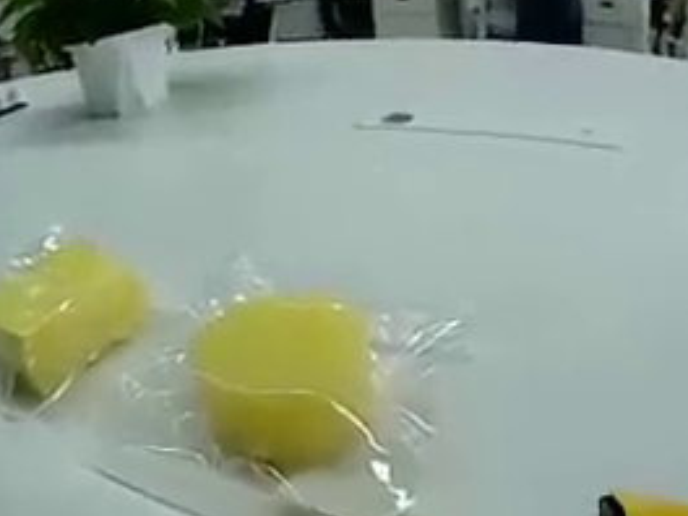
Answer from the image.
If the image were mirrored left-to-right, which side would the potted plant be on relative to the rounder block @ (282, 376), right or left?
=> Right.
After a top-bottom mirror of this image, would the potted plant sit in the left or right half?
=> Left.
To fix the centring error on the rectangular block @ (61, 311), should the camera be rotated left or right?
=> Left.
If this shot were printed on clear film and looked at from the back, would the rounder block @ (282, 376) appear on the left or right of the rectangular block @ (61, 311)?
=> Left.
If a second camera were placed far out along the first camera's view direction, facing back at it, which object would it see as more distant, the rounder block @ (282, 376) or the potted plant?
=> The rounder block.
If a second camera were placed far out along the first camera's view direction, facing back at it, which object would it see as more distant, the rounder block @ (282, 376) or the potted plant?
=> The rounder block.
